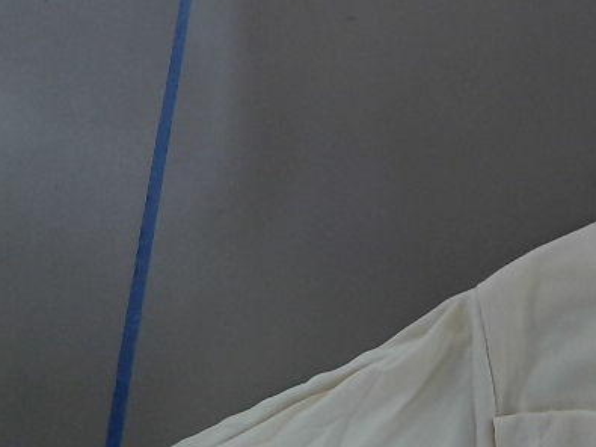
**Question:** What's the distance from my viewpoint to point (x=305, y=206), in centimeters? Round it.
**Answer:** It's 37 cm away.

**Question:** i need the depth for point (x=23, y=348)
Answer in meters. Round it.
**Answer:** The depth is 0.42 m.

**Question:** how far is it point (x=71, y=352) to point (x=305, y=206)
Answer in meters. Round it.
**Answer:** That's roughly 0.16 m.

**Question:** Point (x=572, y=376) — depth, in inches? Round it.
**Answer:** About 11 in.

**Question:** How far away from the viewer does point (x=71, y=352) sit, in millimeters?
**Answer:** That's 406 mm.

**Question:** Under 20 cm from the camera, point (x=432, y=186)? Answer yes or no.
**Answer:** No.

